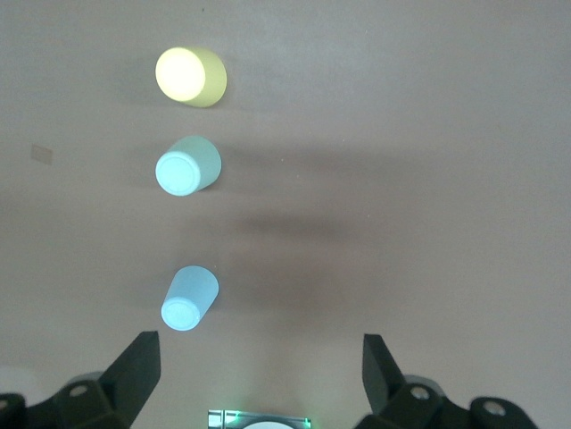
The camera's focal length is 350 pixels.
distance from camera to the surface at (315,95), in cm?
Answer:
47 centimetres
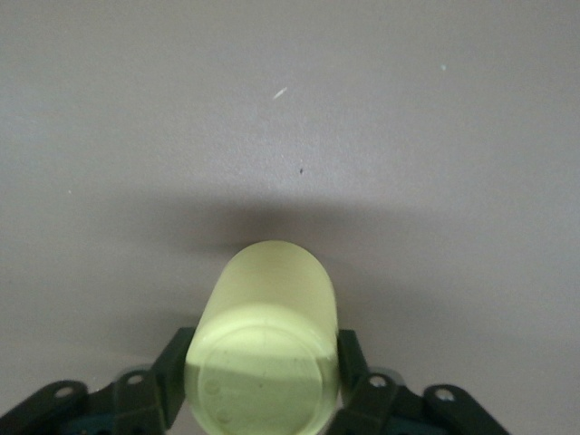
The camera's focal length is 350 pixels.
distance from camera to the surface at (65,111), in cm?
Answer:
20 centimetres
